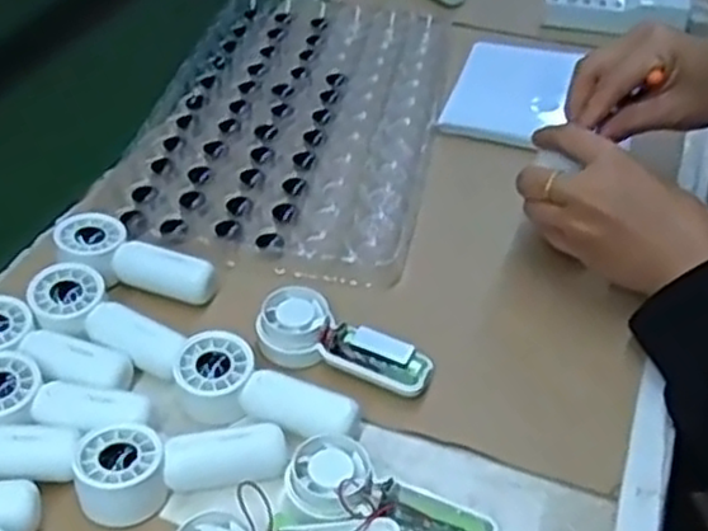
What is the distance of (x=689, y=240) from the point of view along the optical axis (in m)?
0.509

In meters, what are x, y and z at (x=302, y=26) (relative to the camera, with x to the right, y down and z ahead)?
(-0.051, -0.233, 0.842)

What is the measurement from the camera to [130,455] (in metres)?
0.435

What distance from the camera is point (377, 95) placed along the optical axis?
0.747 meters

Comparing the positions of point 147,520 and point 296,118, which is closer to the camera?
point 147,520

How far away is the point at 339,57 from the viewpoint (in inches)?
31.37

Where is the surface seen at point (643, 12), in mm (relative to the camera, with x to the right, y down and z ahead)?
(275, -241, 844)

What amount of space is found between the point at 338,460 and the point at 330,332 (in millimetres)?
96

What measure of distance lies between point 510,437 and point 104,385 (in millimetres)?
261

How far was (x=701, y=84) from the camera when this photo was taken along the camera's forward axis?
1.930ft

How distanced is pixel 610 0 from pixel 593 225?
1.355 feet

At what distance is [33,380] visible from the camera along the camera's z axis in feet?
1.557

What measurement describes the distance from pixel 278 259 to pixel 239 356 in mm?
113

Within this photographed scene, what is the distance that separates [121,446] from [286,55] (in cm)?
46.6

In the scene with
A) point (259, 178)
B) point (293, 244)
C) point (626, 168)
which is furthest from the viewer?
point (259, 178)

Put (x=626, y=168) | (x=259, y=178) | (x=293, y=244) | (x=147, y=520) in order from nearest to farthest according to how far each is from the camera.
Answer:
(x=147, y=520), (x=626, y=168), (x=293, y=244), (x=259, y=178)

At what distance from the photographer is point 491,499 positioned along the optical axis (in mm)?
461

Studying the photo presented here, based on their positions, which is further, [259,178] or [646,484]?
[259,178]

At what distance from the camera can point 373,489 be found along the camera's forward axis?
1.444 ft

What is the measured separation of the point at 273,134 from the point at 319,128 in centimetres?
3.8

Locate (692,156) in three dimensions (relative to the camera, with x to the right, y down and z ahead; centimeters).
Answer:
(26.8, -8.6, 70.1)

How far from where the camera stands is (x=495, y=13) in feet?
3.273
